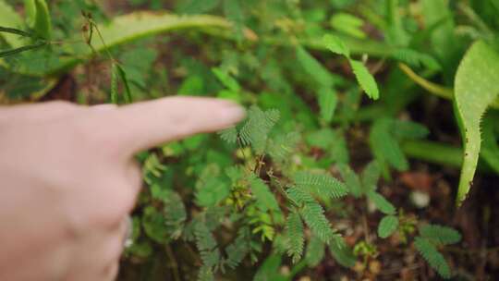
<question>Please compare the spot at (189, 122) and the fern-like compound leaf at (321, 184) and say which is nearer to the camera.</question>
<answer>The spot at (189, 122).</answer>
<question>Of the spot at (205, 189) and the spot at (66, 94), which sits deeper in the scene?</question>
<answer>The spot at (66, 94).</answer>
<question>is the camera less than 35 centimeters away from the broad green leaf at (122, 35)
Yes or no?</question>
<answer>No.</answer>
